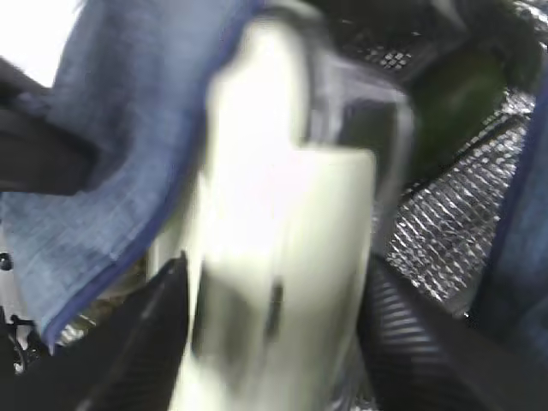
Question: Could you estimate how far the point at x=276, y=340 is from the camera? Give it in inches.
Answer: 4.1 in

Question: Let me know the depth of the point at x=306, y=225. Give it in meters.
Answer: 0.100 m

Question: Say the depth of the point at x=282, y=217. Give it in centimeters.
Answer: 10.1 cm

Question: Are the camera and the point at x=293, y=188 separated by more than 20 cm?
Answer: no

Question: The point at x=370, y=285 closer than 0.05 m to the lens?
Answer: no

